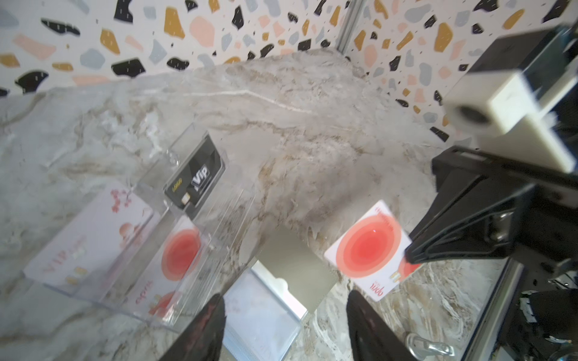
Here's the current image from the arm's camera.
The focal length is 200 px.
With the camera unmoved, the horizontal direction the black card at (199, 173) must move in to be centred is right.
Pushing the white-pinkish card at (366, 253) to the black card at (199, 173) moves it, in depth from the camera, farther
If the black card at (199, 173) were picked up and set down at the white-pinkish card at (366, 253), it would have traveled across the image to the right.
